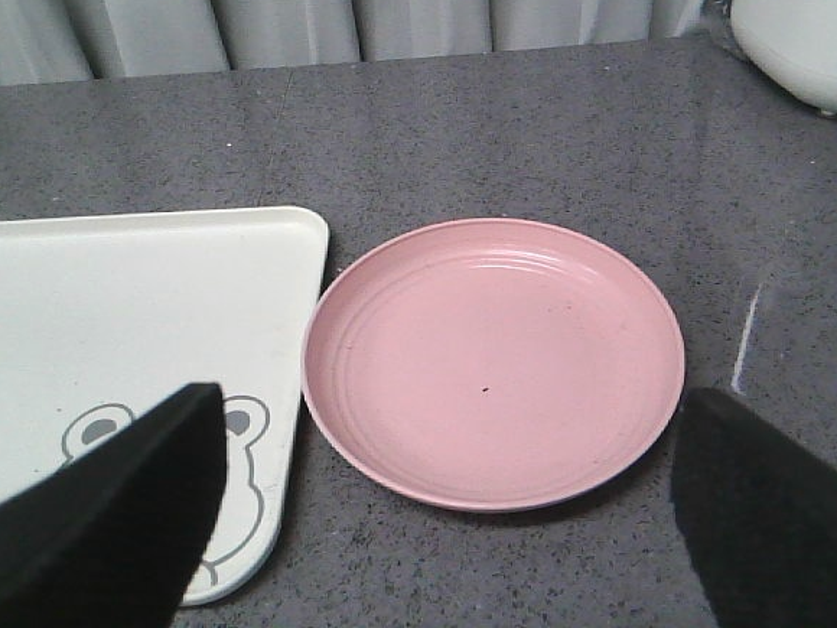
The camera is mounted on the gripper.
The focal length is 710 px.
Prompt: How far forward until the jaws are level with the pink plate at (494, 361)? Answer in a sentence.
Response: Along where the gripper points, the separation between its tips and the pink plate at (494, 361) is 24.0 cm.

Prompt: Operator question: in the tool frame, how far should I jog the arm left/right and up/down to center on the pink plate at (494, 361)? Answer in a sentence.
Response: The in-plane displacement from the gripper axis to the pink plate at (494, 361) amounts to 2.3 cm to the right and 12.1 cm down.

